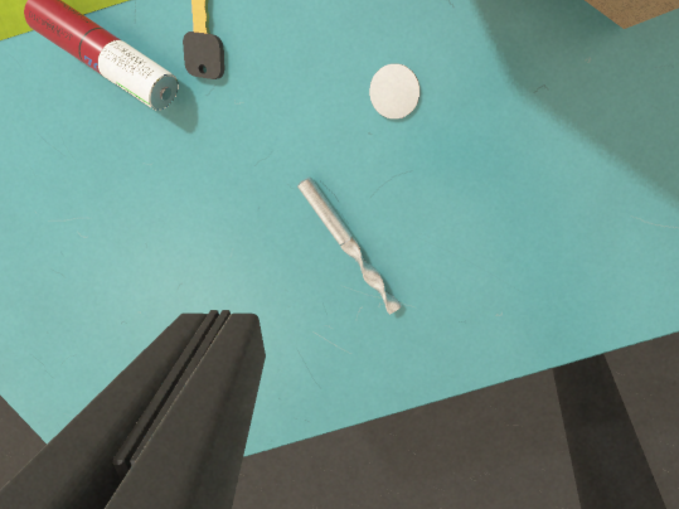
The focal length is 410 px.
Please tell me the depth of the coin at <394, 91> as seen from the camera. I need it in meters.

Around 0.174 meters.

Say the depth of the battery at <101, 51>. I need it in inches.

Roughly 7.7 inches.

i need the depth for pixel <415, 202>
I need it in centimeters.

The depth is 19.1 centimeters.

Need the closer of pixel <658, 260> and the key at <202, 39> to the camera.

Pixel <658, 260> sits closer.

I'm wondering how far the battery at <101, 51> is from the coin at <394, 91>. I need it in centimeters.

That's roughly 13.0 centimeters.

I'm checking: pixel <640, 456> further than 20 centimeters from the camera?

yep

